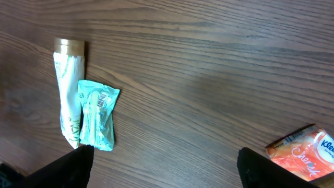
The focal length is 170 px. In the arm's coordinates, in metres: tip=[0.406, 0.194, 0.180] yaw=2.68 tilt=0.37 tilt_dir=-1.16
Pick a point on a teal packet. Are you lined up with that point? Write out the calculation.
Teal packet: at (97, 115)
Where the gripper would land: (199, 94)
Offset right in the image ≈ -0.176 m
Offset up in the image ≈ -0.044 m
Image right, in the arm's axes = (cos(yaw), sin(yaw)) = (cos(2.68), sin(2.68)) = (-0.895, 0.445)
Image up, in the arm's axes = (-sin(yaw), cos(yaw)) = (-0.445, -0.895)
Move = offset right × image right + offset up × image up = -0.176 × (-0.895, 0.445) + (-0.044) × (-0.445, -0.895) = (0.177, -0.039) m
New position = tip + move = (0.406, 0.194) + (0.177, -0.039) = (0.583, 0.155) m
Distance to move = √(0.177² + (-0.039)²) = 0.181 m
Lined up (within 0.02 m)? 0.181 ≥ 0.02, so no
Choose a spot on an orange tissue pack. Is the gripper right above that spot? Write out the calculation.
Orange tissue pack: at (303, 152)
Where the gripper would land: (199, 94)
Offset right in the image ≈ 0.134 m
Offset up in the image ≈ -0.061 m
Image right, in the arm's axes = (cos(yaw), sin(yaw)) = (cos(2.68), sin(2.68)) = (-0.895, 0.445)
Image up, in the arm's axes = (-sin(yaw), cos(yaw)) = (-0.445, -0.895)
Move = offset right × image right + offset up × image up = 0.134 × (-0.895, 0.445) + (-0.061) × (-0.445, -0.895) = (-0.093, 0.114) m
New position = tip + move = (0.406, 0.194) + (-0.093, 0.114) = (0.313, 0.308) m
Distance to move = √((-0.093)² + 0.114²) = 0.147 m
Lined up (within 0.02 m)? 0.147 ≥ 0.02, so no
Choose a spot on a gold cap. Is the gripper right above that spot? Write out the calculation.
Gold cap: at (69, 47)
Where the gripper would land: (199, 94)
Offset right in the image ≈ -0.214 m
Offset up in the image ≈ 0.073 m
Image right, in the arm's axes = (cos(yaw), sin(yaw)) = (cos(2.68), sin(2.68)) = (-0.895, 0.445)
Image up, in the arm's axes = (-sin(yaw), cos(yaw)) = (-0.445, -0.895)
Move = offset right × image right + offset up × image up = -0.214 × (-0.895, 0.445) + 0.073 × (-0.445, -0.895) = (0.159, -0.161) m
New position = tip + move = (0.406, 0.194) + (0.159, -0.161) = (0.565, 0.033) m
Distance to move = √(0.159² + (-0.161)²) = 0.226 m
Lined up (within 0.02 m)? 0.226 ≥ 0.02, so no
